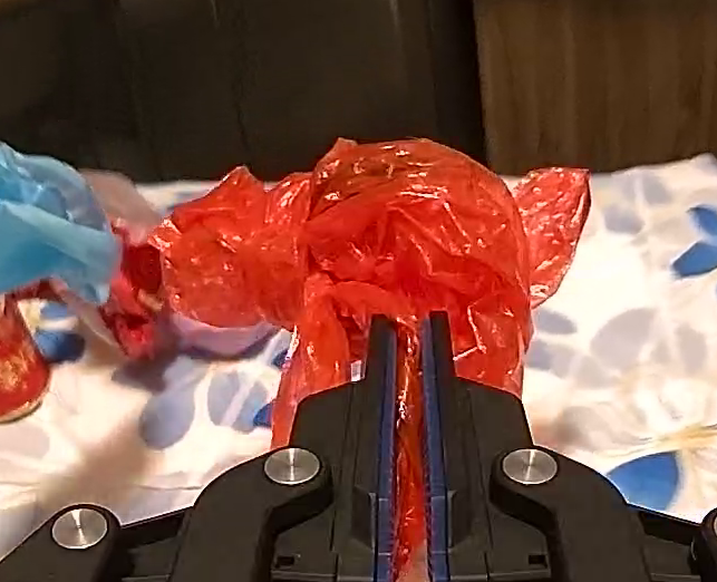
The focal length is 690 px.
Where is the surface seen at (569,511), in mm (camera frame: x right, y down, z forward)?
(25, 28, 77)

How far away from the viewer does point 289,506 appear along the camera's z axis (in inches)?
3.22

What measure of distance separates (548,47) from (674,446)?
0.70 meters

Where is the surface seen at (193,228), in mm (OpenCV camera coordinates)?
(-46, -17, 184)

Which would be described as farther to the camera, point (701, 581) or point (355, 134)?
point (355, 134)

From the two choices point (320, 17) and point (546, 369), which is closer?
point (546, 369)

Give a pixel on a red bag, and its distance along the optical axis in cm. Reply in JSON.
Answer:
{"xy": [391, 229], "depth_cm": 14.4}

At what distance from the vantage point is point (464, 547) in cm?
7.8

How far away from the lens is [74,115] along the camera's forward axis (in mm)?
1333

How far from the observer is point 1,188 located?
0.554ft

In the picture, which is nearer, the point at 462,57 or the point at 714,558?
the point at 714,558

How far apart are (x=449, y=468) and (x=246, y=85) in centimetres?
103.7

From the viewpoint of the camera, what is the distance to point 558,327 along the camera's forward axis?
340 mm

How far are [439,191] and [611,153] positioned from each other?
2.589 feet

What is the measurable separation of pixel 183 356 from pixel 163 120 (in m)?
1.05

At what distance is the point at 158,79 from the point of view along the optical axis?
1.22 meters

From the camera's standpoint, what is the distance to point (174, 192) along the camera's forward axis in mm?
525

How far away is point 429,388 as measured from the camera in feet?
0.35
